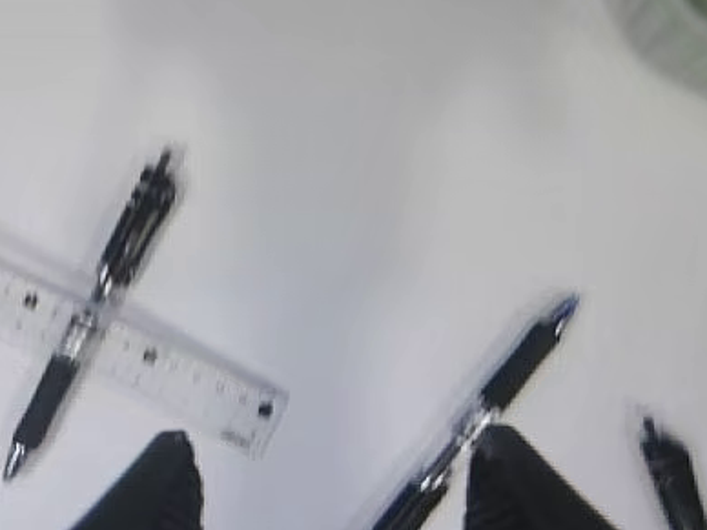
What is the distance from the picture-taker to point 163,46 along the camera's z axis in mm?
359

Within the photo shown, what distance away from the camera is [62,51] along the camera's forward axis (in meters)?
0.361

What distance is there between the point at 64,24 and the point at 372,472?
0.714 ft

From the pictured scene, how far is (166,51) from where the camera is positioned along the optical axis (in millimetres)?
359

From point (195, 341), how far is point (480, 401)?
114 mm

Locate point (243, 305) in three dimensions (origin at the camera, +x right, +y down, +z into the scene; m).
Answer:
(-0.044, 0.016, 0.354)

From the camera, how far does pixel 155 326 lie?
355 millimetres

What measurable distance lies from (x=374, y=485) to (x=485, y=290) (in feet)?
0.288

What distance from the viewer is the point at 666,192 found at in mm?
348

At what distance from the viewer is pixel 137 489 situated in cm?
9.8

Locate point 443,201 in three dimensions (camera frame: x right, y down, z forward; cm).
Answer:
(3.5, -2.5, 35.2)

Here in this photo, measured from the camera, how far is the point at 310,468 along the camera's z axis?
35.1cm

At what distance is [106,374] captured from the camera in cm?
35.5

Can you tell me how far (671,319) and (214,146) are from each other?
0.625 feet

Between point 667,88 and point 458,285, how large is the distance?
0.364 ft

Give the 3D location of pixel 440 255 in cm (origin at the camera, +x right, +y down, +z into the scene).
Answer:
(3.4, -0.4, 35.1)

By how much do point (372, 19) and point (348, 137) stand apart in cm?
4.8

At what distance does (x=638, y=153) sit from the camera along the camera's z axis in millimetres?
350
